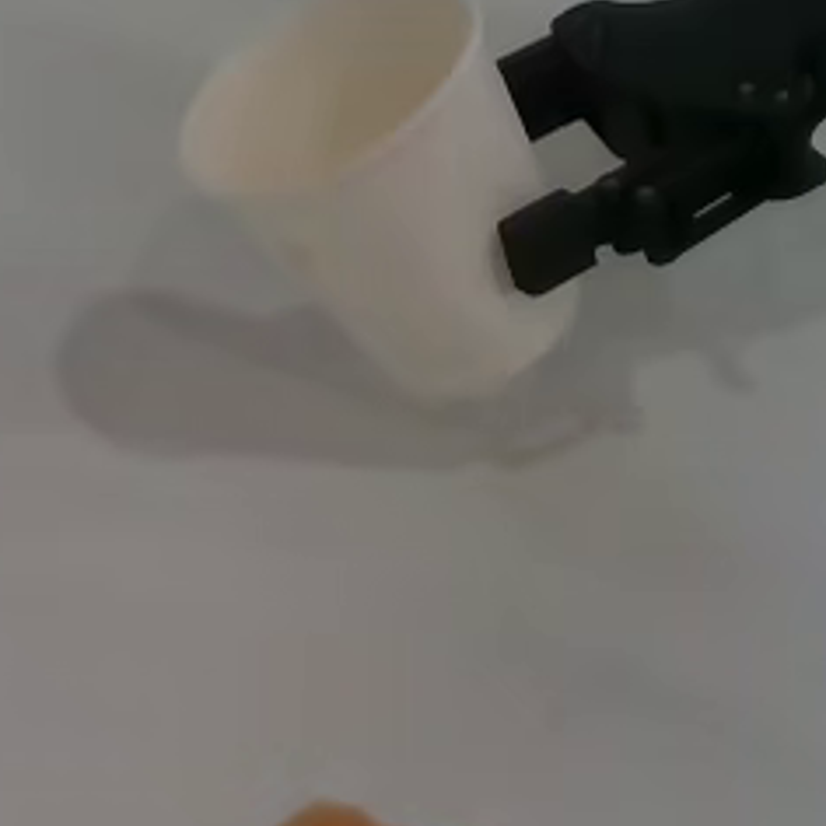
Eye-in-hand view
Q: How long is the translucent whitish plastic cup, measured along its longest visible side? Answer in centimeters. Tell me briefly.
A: It measures roughly 9.8cm.
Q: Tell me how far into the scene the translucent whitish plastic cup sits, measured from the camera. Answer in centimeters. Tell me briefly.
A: 46.2cm or so.
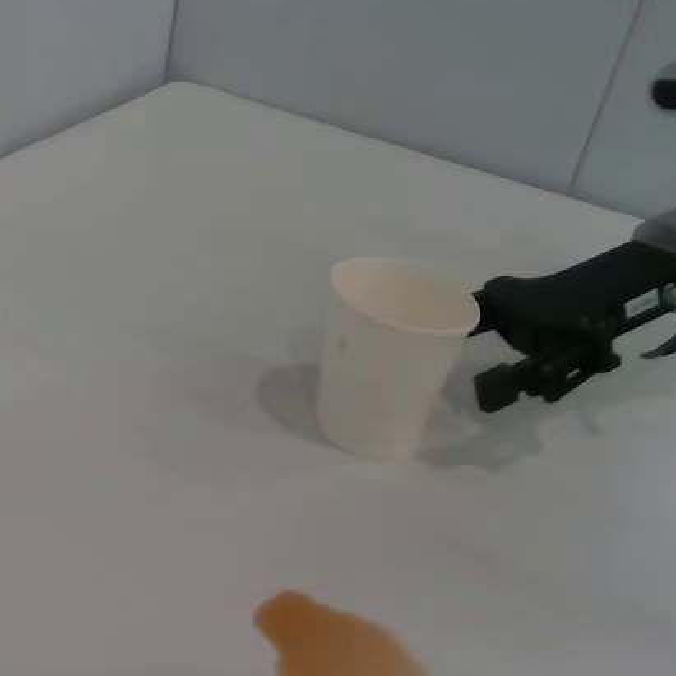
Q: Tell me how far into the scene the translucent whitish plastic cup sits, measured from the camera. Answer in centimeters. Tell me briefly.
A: 45.2cm or so.
